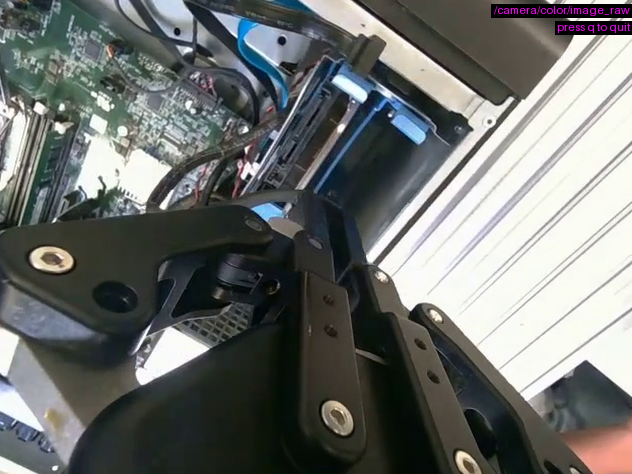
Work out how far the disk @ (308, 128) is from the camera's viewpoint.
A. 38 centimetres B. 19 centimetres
B. 19 centimetres
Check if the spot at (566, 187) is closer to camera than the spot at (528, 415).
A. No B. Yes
A. No
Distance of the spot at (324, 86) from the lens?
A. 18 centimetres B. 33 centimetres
A. 18 centimetres
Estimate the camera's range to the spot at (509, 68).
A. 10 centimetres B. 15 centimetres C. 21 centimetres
B. 15 centimetres
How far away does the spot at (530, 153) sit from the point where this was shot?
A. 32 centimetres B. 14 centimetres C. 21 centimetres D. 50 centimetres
A. 32 centimetres
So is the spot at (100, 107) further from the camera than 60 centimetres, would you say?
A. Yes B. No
B. No
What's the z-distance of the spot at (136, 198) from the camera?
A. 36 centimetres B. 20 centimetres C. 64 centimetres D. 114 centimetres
A. 36 centimetres
